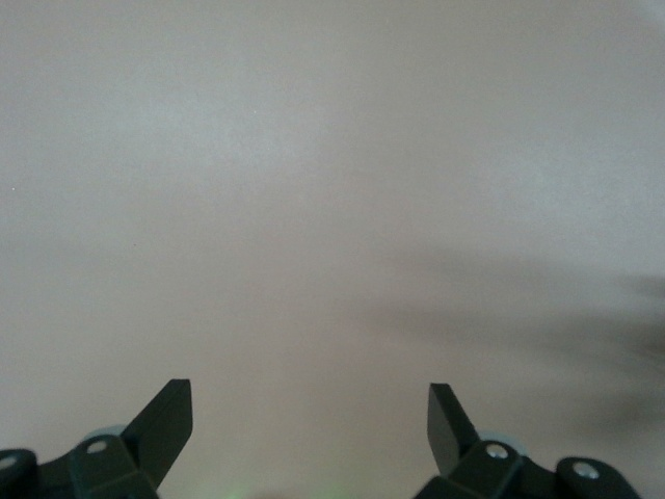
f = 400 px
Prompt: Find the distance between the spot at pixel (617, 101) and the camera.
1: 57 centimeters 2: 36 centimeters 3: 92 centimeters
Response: 1

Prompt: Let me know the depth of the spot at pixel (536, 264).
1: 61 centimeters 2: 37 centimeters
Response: 1

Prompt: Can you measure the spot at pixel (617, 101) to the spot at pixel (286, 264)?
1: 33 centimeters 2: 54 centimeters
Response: 2

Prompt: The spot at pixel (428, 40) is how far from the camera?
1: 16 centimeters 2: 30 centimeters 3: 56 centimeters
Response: 3

